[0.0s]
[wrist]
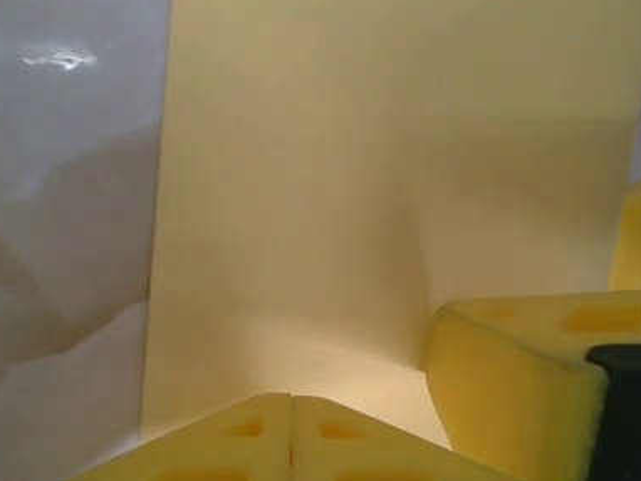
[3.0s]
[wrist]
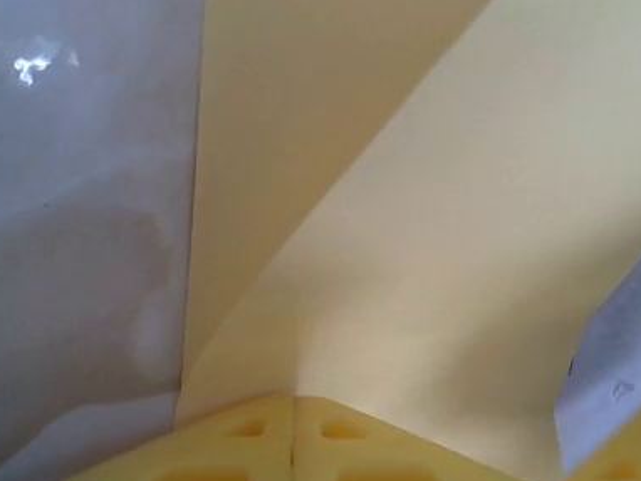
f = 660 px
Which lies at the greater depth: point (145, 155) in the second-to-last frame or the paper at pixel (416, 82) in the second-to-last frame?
The paper at pixel (416, 82) in the second-to-last frame.
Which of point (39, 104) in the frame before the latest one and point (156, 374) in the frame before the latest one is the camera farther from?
Point (156, 374) in the frame before the latest one.
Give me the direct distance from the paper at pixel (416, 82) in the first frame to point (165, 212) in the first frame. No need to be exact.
Roughly 5 cm.
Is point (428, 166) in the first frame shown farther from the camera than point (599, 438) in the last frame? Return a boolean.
False
